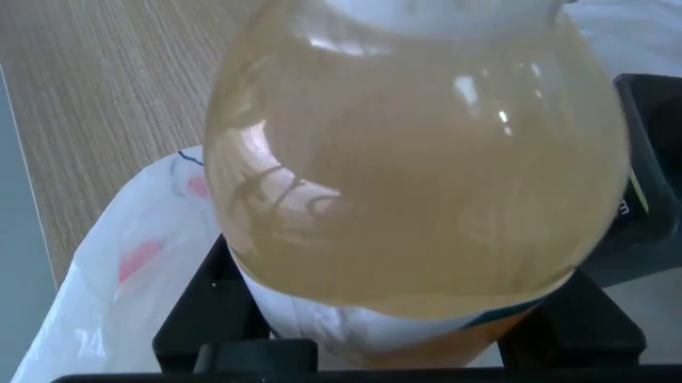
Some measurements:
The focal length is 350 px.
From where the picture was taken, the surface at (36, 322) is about 15.1 centimetres away.
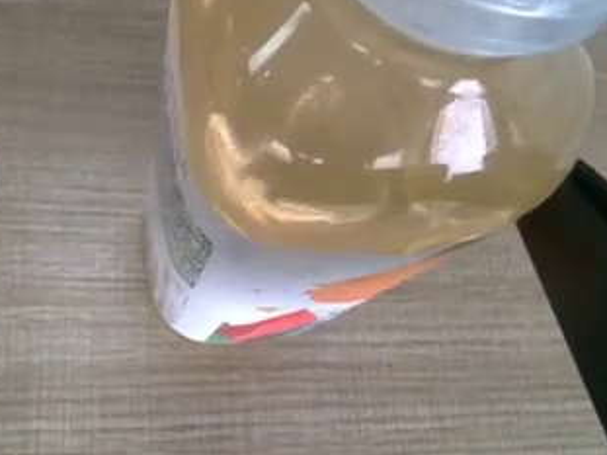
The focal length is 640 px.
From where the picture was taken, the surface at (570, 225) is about 10.6 centimetres away.
